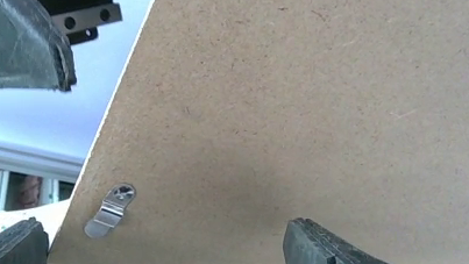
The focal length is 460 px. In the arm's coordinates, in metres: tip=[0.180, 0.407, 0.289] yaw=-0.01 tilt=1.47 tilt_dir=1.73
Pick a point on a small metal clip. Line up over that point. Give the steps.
Small metal clip: at (121, 194)
Where the gripper would land: (260, 247)
Offset right in the image ≈ 0.005 m, after correcting for the viewing angle (in raw pixels, the point is left of the landing spot)
Offset up in the image ≈ 0.006 m
Image right, in the arm's axes = (cos(yaw), sin(yaw)) = (cos(-0.01), sin(-0.01)) = (1.000, -0.010)
Image up, in the arm's axes = (-sin(yaw), cos(yaw)) = (0.010, 1.000)
Move = offset right × image right + offset up × image up = 0.005 × (1.000, -0.010) + 0.006 × (0.010, 1.000) = (0.005, 0.006) m
Target = tip + move = (0.180, 0.407) + (0.005, 0.006) = (0.185, 0.413) m
Length of the move = √(0.005² + 0.006²) = 0.008 m
Lined up to begin with (within 0.02 m)? 0.008 < 0.02, so yes
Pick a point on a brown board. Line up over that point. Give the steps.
Brown board: at (341, 66)
Where the gripper would land: (260, 247)
Offset right in the image ≈ 0.062 m
Offset up in the image ≈ 0.032 m
Image right, in the arm's axes = (cos(yaw), sin(yaw)) = (cos(-0.01), sin(-0.01)) = (1.000, -0.010)
Image up, in the arm's axes = (-sin(yaw), cos(yaw)) = (0.010, 1.000)
Move = offset right × image right + offset up × image up = 0.062 × (1.000, -0.010) + 0.032 × (0.010, 1.000) = (0.062, 0.031) m
Target = tip + move = (0.180, 0.407) + (0.062, 0.031) = (0.242, 0.438) m
Length of the move = √(0.062² + 0.031²) = 0.069 m
Lined up to begin with (within 0.02 m)? 0.069 ≥ 0.02, so no
